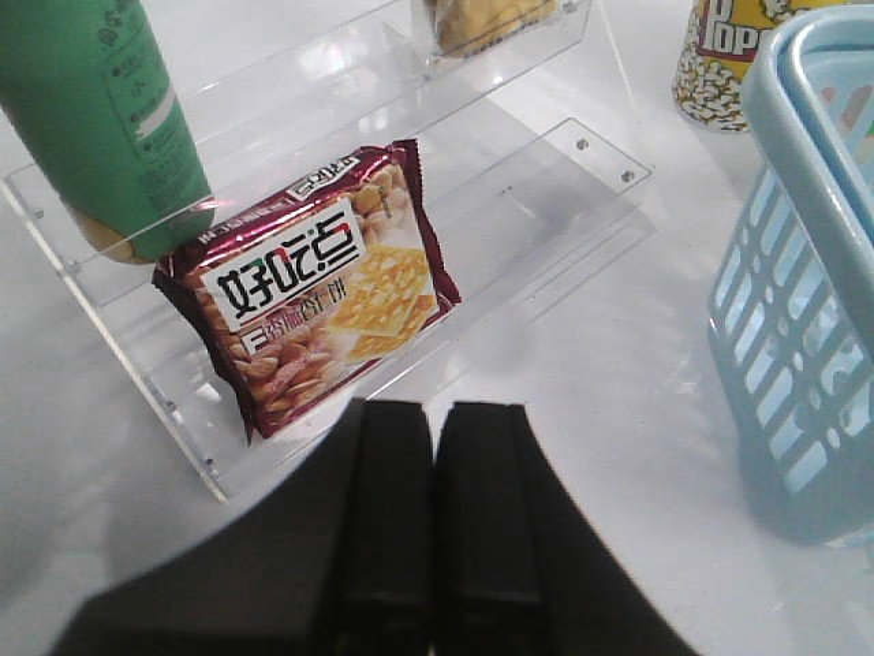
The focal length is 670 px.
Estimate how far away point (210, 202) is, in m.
0.325
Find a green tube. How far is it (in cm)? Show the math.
Position in the image: (89, 101)
Opposite edges: (28, 148), (174, 94)
Apparent size = √((174 - 28)² + (148 - 94)²) = 156 px
Physical size ≈ 6.2 cm
Depth = focal length · physical size / apparent size = 670 · 6.2 / 156 = 26.6 cm
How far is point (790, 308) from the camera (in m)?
0.314
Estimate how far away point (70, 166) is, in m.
0.282
